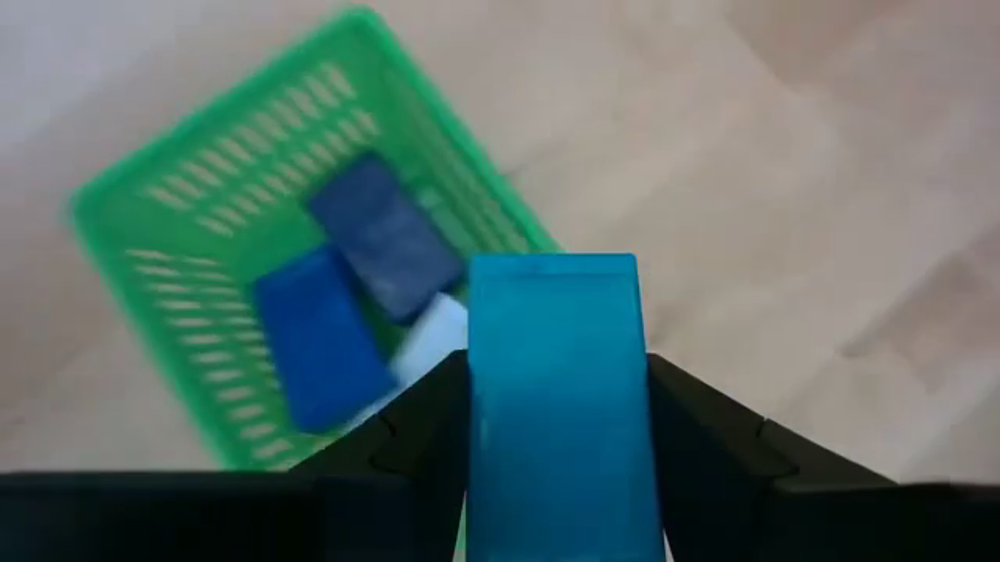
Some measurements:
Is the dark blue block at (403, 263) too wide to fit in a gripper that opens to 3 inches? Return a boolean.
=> false
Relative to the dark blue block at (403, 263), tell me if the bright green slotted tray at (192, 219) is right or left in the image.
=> left
